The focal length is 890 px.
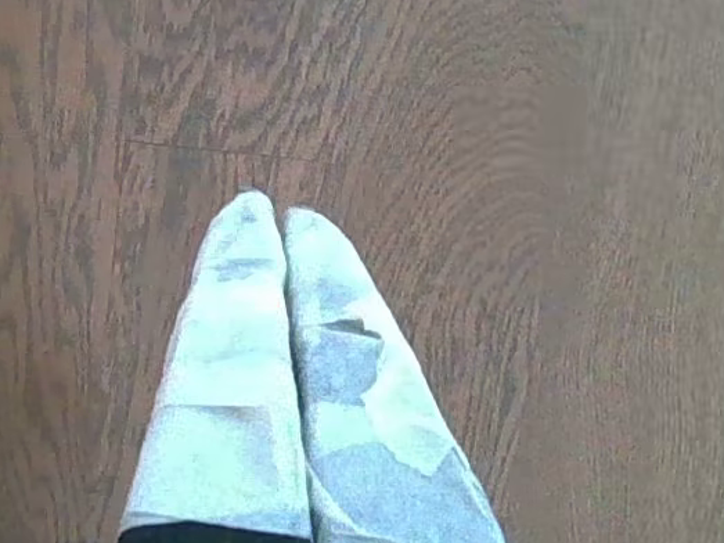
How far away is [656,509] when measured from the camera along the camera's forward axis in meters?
0.63

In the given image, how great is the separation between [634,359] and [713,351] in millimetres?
52

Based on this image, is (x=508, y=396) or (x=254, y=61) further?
(x=508, y=396)

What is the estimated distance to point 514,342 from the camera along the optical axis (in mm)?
591

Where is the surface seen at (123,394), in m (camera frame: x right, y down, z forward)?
(-0.149, 0.077, 0.542)

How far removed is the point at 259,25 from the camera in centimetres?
52.3

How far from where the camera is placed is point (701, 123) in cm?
58.9

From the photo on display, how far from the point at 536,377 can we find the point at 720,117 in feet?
0.63

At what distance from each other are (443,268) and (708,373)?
189 millimetres

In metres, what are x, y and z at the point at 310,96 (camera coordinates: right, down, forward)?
(-0.032, -0.104, 0.536)

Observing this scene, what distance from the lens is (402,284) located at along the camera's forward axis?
0.57 meters

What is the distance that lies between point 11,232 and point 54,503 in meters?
0.18

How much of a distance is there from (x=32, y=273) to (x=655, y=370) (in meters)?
0.40

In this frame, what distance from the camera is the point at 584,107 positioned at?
57.2cm

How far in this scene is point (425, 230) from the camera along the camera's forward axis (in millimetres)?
565

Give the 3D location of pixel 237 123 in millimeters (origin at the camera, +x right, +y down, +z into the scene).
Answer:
(-76, -88, 530)

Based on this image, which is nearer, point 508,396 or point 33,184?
point 33,184

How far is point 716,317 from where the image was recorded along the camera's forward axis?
2.020 ft

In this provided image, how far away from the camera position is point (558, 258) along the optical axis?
1.925ft

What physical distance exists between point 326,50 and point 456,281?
0.537ft

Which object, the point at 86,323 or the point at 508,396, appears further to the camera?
the point at 508,396
